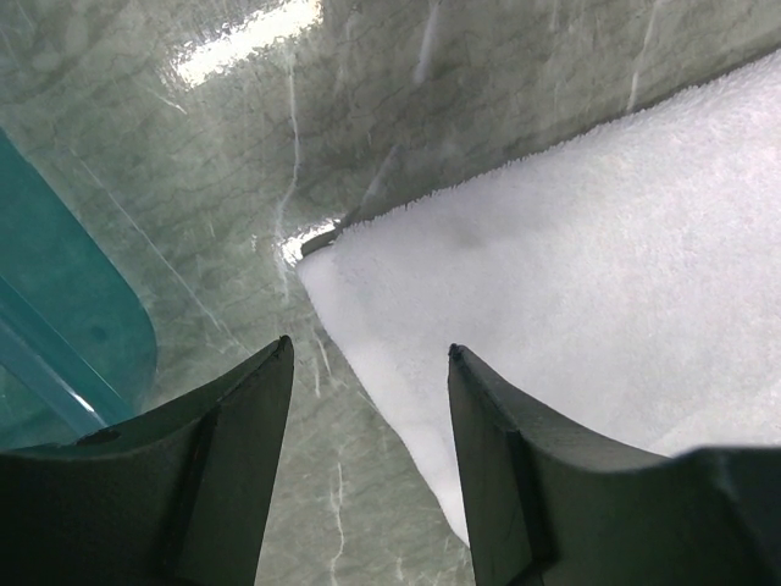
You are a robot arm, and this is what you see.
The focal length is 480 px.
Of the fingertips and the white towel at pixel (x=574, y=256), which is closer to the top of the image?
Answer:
the white towel at pixel (x=574, y=256)
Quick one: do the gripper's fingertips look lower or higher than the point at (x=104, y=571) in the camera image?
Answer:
higher
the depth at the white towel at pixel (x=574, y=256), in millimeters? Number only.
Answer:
198
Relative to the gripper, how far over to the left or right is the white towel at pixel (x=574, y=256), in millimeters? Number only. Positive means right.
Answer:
82
